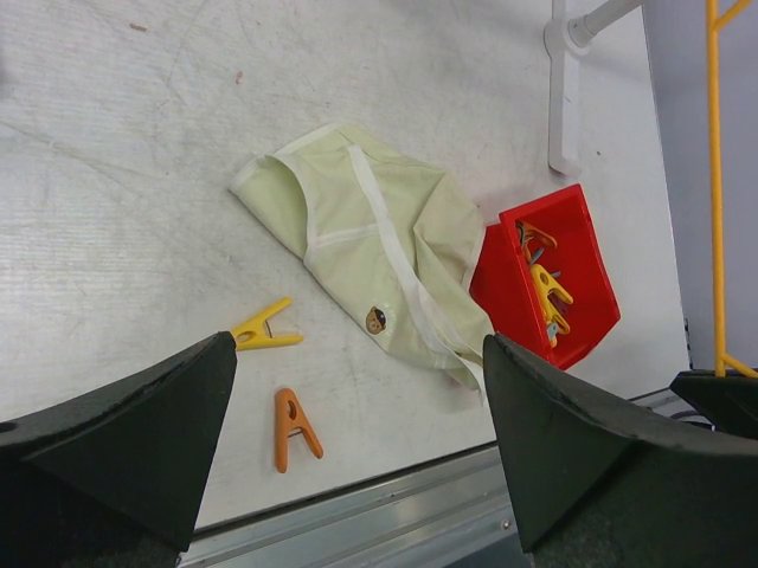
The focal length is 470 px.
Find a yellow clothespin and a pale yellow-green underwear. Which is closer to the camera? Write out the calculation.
Yellow clothespin: at (267, 330), depth ≈ 34.2 cm
Pale yellow-green underwear: at (368, 249), depth ≈ 39.6 cm
Depths: 34.2 < 39.6
Closer to the camera: yellow clothespin
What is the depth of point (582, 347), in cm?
47.5
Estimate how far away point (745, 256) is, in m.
0.686
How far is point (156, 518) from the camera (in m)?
0.096
